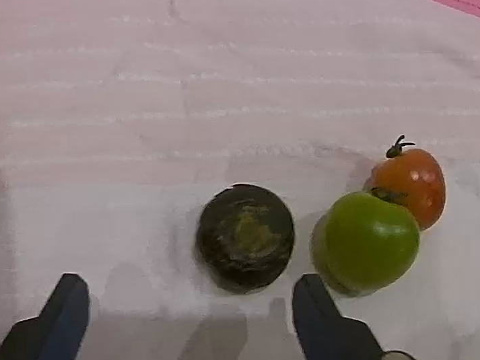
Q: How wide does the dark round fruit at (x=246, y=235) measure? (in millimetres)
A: Width-wise, the dark round fruit at (x=246, y=235) comes in at 34 millimetres.
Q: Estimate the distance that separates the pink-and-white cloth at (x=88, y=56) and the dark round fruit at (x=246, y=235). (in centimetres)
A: The distance from the pink-and-white cloth at (x=88, y=56) to the dark round fruit at (x=246, y=235) is 11.7 centimetres.
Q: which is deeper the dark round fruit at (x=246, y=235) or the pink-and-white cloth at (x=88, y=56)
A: Of the dark round fruit at (x=246, y=235) and the pink-and-white cloth at (x=88, y=56), the camera is farther from the pink-and-white cloth.
